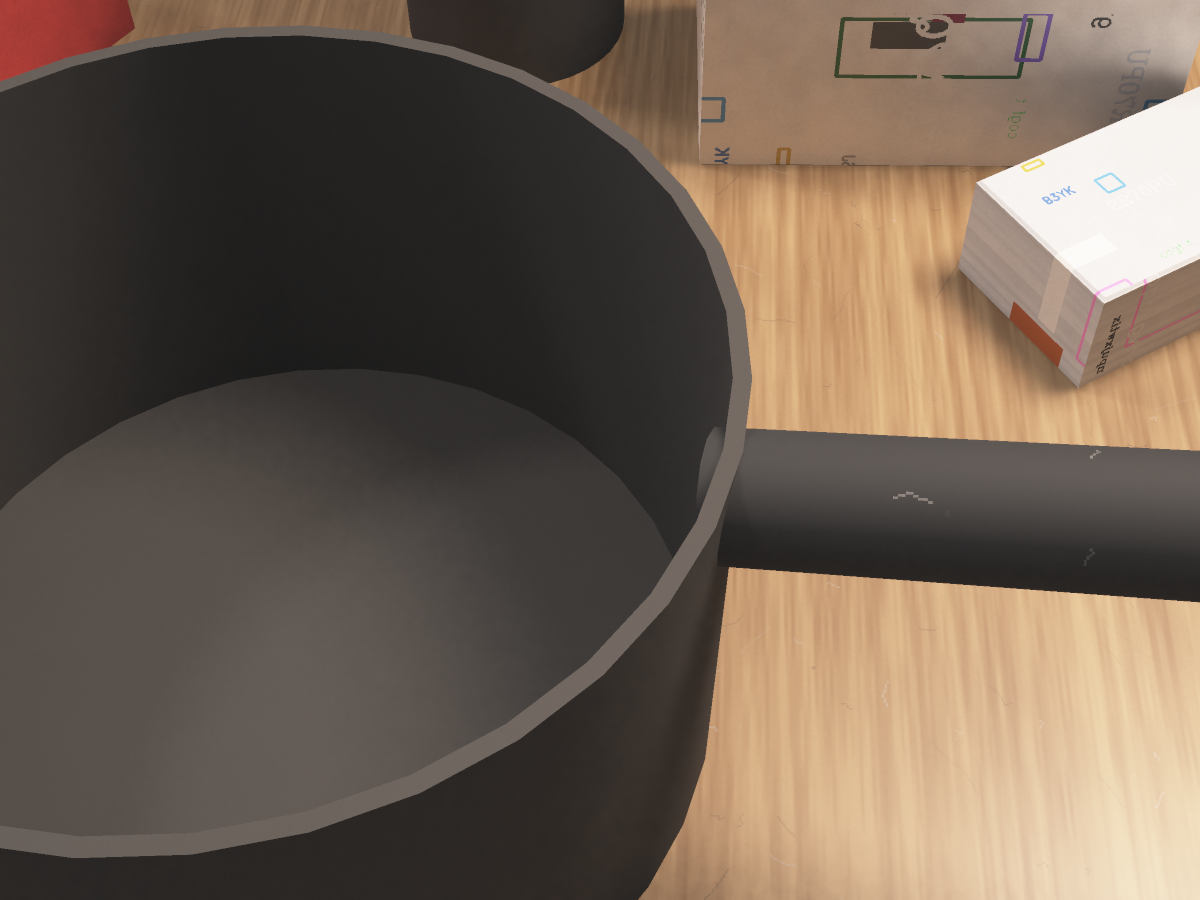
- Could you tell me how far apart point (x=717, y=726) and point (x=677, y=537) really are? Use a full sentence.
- Point (x=717, y=726) and point (x=677, y=537) are 1.5 inches apart.
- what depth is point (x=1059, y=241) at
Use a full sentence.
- The estimated depth of point (x=1059, y=241) from the camera is 14.8 inches.
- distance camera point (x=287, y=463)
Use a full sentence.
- The z-distance from the camera to point (x=287, y=463) is 14.6 inches.
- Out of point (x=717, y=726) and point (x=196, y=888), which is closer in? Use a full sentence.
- Point (x=717, y=726) and point (x=196, y=888) differ in depth, and the closer of them is point (x=196, y=888).
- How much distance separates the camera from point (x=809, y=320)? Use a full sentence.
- Looking through the camera, point (x=809, y=320) is about 15.8 inches away.
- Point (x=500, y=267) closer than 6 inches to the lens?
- No.
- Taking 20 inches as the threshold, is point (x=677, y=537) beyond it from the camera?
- No.
